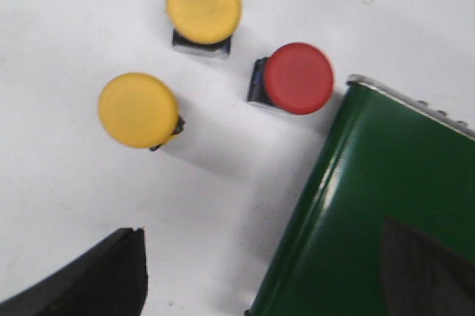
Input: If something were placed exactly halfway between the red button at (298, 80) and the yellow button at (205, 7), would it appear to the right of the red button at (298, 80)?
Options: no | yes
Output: no
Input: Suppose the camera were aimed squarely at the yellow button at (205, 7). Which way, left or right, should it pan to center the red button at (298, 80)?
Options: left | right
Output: right
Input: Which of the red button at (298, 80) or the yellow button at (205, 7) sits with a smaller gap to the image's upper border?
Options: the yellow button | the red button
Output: the yellow button
